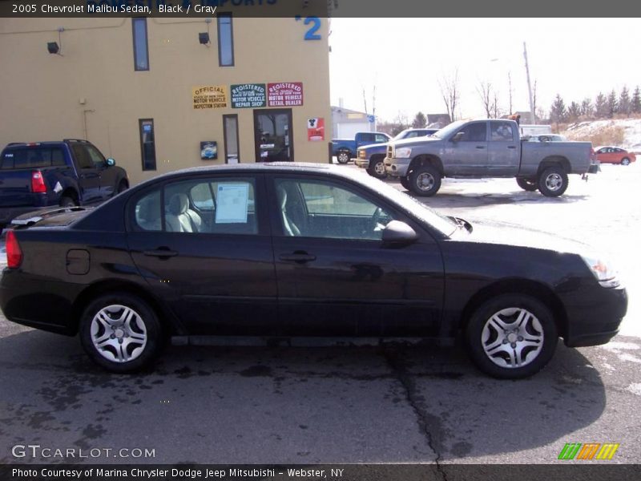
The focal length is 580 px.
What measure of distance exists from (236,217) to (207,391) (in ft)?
4.28

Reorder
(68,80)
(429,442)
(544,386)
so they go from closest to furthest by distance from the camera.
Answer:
(429,442), (544,386), (68,80)

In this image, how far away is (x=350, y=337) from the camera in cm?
438

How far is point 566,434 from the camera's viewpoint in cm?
358

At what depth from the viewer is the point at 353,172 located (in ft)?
15.5

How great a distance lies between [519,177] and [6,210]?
1307 centimetres

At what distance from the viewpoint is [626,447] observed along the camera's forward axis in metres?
3.42

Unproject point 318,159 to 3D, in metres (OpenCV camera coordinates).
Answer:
(-0.06, -2.31, 16.73)

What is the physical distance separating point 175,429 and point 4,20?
17604 millimetres

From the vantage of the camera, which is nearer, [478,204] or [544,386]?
[544,386]

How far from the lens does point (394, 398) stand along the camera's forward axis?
13.5ft

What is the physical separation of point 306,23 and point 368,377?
45.2 feet

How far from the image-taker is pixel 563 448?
11.3 feet

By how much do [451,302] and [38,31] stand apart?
1714 cm

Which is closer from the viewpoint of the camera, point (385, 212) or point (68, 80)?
point (385, 212)

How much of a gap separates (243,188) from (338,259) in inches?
36.5

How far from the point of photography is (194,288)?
14.4 ft

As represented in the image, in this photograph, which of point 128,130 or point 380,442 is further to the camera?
point 128,130

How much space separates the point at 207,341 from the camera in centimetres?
446

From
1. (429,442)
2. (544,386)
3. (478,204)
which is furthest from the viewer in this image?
(478,204)

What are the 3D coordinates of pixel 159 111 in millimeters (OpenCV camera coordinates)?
(-4703, -3765, 17062)

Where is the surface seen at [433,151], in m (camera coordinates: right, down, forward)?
(3.01, -2.39, 15.58)

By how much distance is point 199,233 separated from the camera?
4.45 meters
